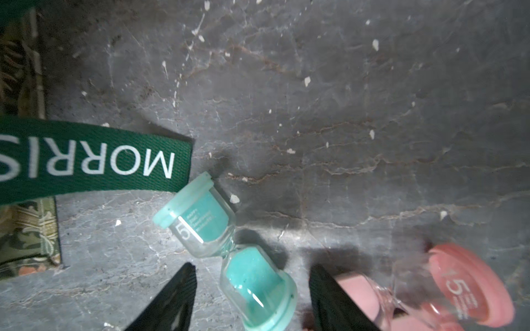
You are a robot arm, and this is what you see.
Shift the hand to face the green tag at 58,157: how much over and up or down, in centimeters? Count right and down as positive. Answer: [-10.2, -4.9]
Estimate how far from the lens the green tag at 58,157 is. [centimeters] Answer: 9.4
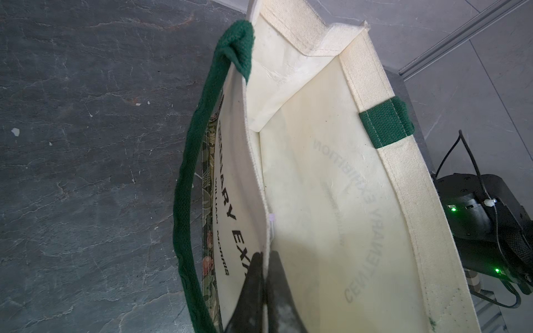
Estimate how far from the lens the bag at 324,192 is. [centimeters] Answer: 24.1
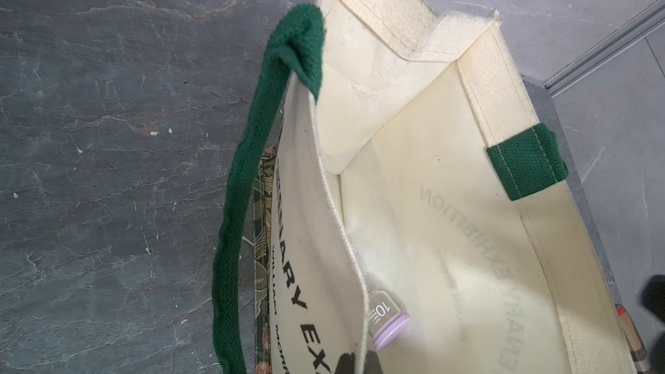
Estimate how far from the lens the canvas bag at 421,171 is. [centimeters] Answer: 23.5
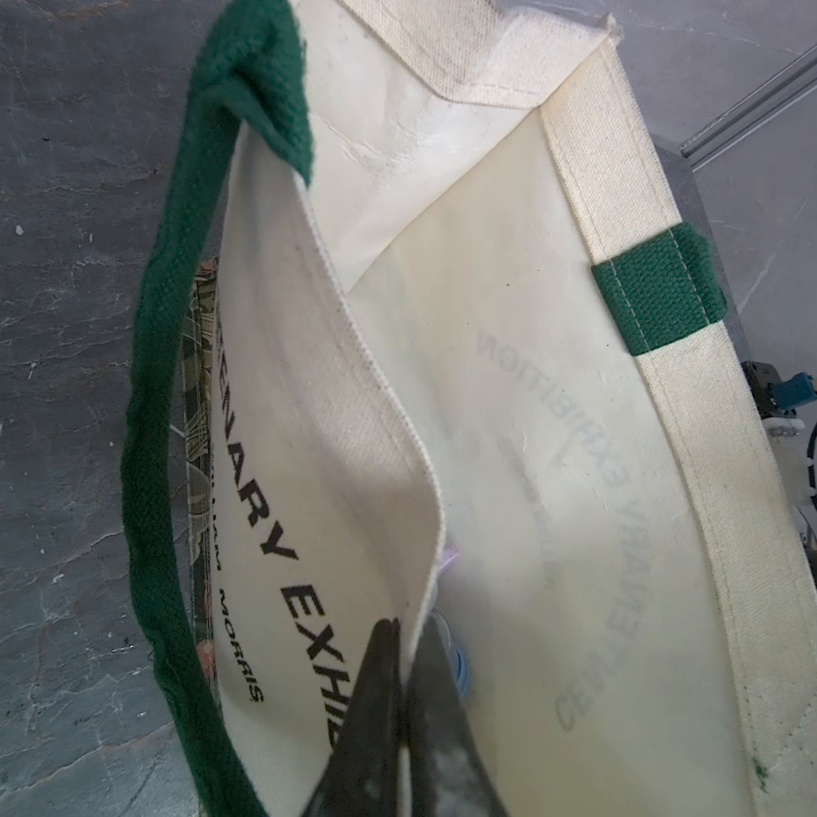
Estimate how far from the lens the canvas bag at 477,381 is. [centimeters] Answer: 24.0
